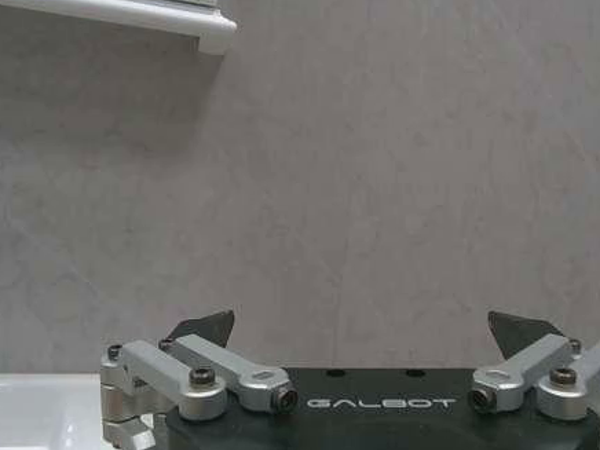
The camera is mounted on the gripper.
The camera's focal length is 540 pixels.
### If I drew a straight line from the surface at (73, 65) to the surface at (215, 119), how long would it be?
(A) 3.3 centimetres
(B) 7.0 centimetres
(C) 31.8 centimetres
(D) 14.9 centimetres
D

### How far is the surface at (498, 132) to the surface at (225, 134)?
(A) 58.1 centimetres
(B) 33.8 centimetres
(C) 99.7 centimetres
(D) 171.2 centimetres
B

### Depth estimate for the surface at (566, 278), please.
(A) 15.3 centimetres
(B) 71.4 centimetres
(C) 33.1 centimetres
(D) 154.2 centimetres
B

